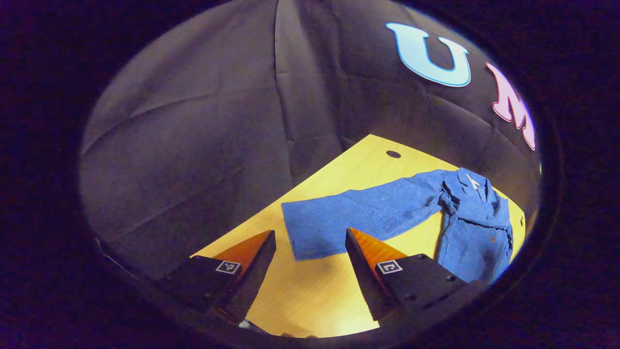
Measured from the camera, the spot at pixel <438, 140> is thirty-nine centimetres away.
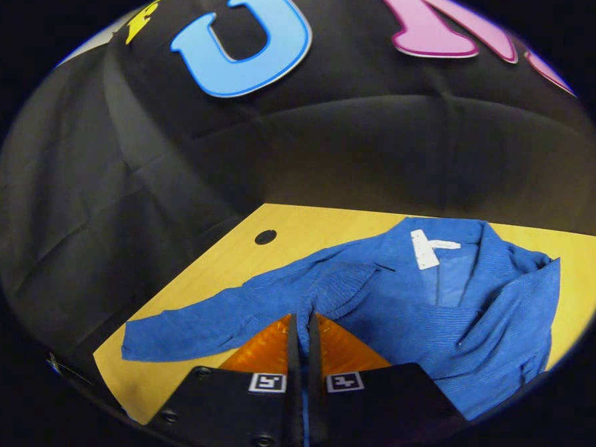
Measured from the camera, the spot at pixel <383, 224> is forty centimetres away.
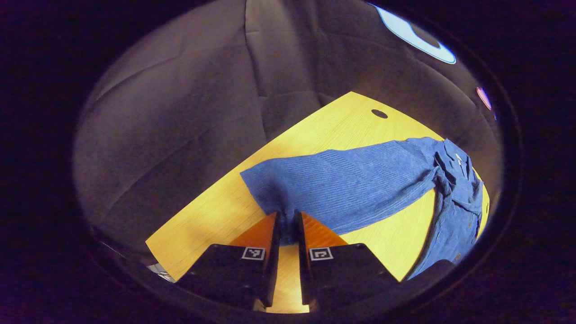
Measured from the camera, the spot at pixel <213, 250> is six centimetres away.
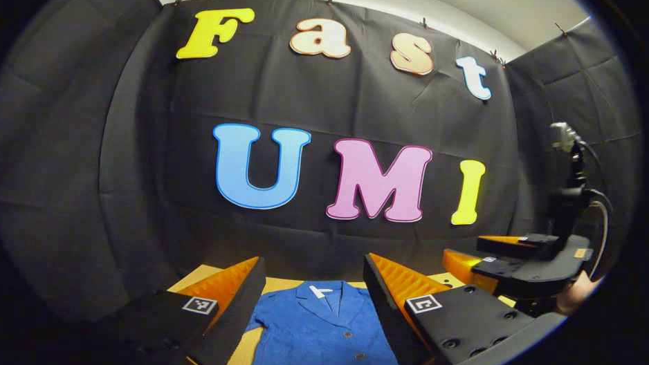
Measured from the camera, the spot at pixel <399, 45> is sixty-five centimetres away.
